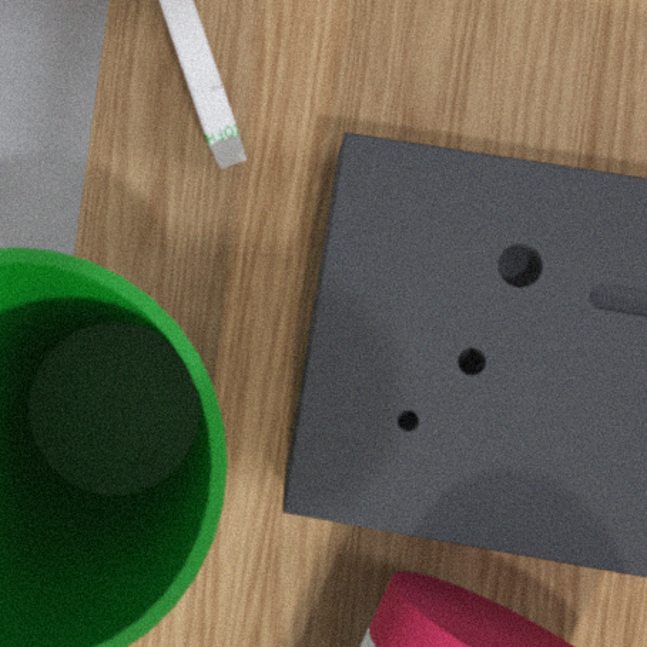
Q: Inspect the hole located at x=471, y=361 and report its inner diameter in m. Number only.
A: 0.007
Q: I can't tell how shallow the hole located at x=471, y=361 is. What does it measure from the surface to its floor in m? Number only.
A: 0.012
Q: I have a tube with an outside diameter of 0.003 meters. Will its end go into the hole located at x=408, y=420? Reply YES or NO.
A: YES
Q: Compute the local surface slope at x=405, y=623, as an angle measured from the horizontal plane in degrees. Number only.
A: 64
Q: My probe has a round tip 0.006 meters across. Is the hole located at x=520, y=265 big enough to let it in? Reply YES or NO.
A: YES
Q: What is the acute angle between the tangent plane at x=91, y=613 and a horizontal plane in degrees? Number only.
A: 83
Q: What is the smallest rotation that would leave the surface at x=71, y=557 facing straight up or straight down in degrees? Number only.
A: 83
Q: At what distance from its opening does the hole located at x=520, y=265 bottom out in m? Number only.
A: 0.009
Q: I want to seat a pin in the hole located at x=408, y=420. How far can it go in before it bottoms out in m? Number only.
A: 0.009
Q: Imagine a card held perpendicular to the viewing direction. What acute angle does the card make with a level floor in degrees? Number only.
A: 2
